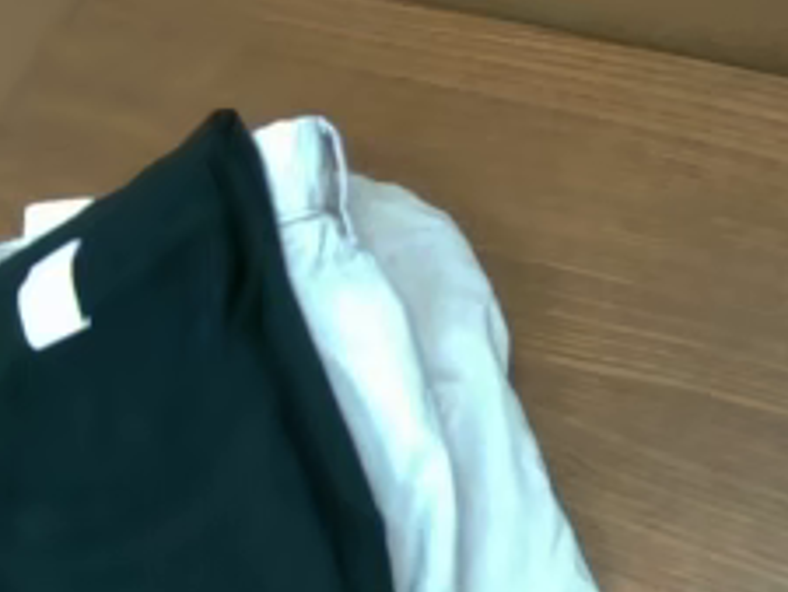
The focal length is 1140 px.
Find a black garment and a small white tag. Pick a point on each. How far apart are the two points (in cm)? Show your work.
Black garment: at (131, 576), depth: about 38.2 cm
Small white tag: at (54, 320), depth: about 40.6 cm
Offset in the image plane: about 9.5 cm
Depth offset = 40.6 - 38.2 = 2.4 cm
Straight-line distance = sqrt(offset in the image plane^2 + depth offset^2) = sqrt(9.5^2 + 2.4^2) = 9.8 cm
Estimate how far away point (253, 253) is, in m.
0.400
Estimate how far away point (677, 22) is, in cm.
54.6
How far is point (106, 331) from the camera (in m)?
0.399
